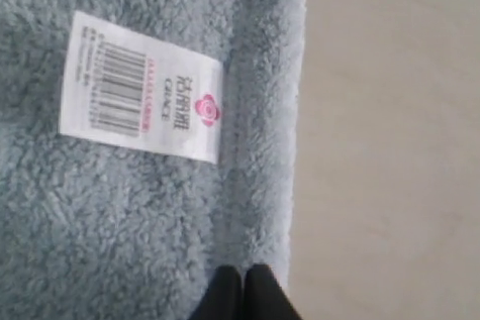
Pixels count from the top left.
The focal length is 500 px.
> Grasp planning: width of the white label at [142, 93], in mm?
30 mm
> The white label at [142, 93], length end to end, in mm?
43 mm
> How far is the towel at [75, 249] from where the picture was taken, in mm?
131 mm
> the depth at the white label at [142, 93], in mm?
131 mm
